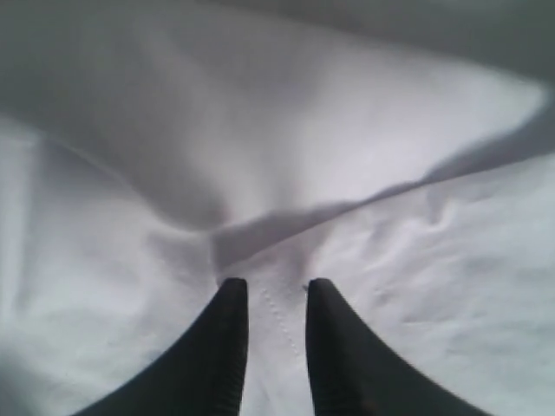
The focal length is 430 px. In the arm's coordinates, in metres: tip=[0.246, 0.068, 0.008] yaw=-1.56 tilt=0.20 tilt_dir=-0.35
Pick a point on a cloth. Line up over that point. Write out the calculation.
Cloth: at (168, 126)
Where the gripper would land: (270, 284)
Offset right in the image: about -0.029 m
Offset up in the image: about 0.049 m
Image right, in the arm's axes = (cos(yaw), sin(yaw)) = (cos(-1.56), sin(-1.56)) = (0.011, -1.000)
Image up, in the arm's axes = (-sin(yaw), cos(yaw)) = (1.000, 0.011)
Move = offset right * image right + offset up * image up = -0.029 * (0.011, -1.000) + 0.049 * (1.000, 0.011) = (0.049, 0.030) m
Goal = tip + move = (0.246, 0.068) + (0.049, 0.030) = (0.295, 0.098) m
Length of the move = sqrt(0.049^2 + 0.030^2) = 0.057 m
Lined up already (within 0.02 m)? 0.057 >= 0.02, so no
